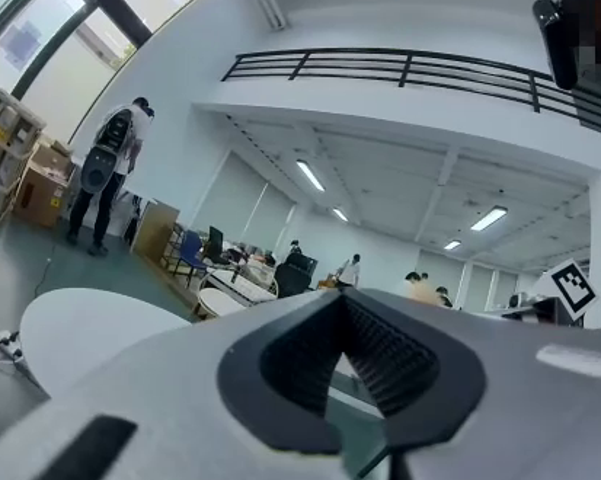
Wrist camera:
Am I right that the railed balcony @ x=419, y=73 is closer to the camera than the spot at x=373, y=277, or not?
yep
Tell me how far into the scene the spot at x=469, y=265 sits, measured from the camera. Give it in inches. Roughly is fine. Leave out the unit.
199
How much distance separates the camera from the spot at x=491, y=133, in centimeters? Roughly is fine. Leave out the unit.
128
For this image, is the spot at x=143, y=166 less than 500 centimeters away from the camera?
yep
